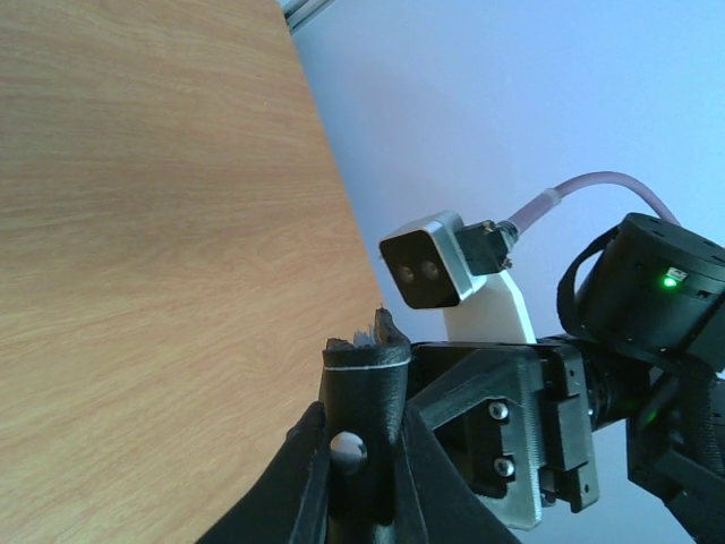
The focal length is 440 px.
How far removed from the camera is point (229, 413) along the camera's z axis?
16.15 inches

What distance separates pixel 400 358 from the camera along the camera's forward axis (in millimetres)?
79

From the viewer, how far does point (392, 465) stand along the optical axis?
7.8 cm

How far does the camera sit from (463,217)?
63.1 cm

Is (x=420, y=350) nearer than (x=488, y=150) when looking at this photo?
Yes

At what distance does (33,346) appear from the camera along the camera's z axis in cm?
30.4

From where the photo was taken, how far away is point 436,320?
0.672 metres

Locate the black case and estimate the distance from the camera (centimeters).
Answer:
(365, 380), 7.7 centimeters

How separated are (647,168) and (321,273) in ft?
1.339

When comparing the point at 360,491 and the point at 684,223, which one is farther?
the point at 684,223

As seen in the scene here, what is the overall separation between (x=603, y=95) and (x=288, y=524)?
60.1 centimetres

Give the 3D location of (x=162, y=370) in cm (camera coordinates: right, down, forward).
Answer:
(-16.5, 8.5, 37.1)

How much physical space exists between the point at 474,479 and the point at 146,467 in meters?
0.275

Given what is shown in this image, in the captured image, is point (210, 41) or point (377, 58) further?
point (377, 58)

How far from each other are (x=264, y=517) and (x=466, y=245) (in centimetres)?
15.6

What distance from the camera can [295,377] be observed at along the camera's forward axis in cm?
48.6

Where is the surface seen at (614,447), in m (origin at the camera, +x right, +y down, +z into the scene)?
(0.343, 0.240, 0.590)

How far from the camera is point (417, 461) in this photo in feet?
0.217
